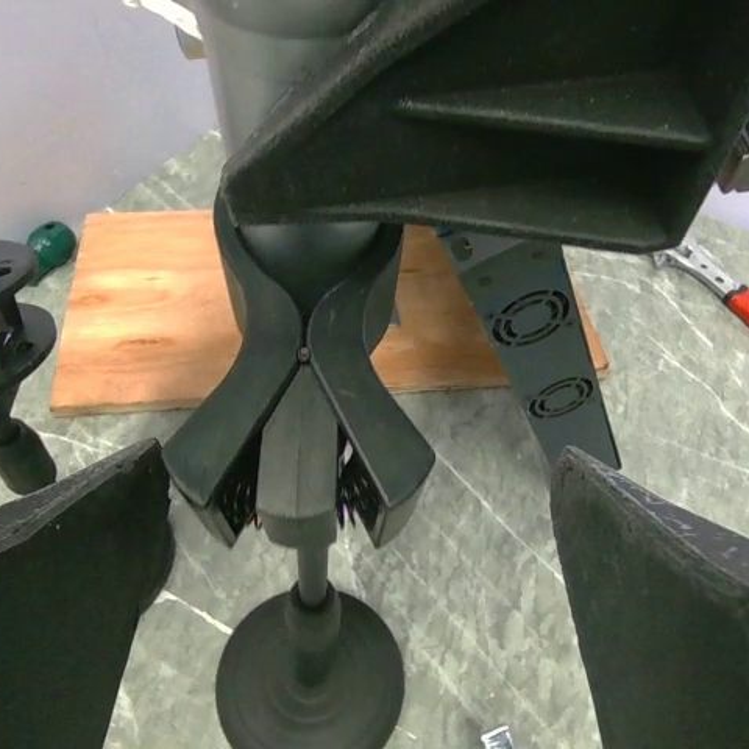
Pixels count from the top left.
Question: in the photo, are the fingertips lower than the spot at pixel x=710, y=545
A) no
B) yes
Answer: A) no

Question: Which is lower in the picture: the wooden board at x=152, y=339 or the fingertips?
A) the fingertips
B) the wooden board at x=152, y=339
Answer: A) the fingertips

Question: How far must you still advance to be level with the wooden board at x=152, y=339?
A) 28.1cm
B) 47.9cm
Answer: A) 28.1cm

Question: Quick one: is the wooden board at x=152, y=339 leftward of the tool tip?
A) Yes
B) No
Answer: A) Yes

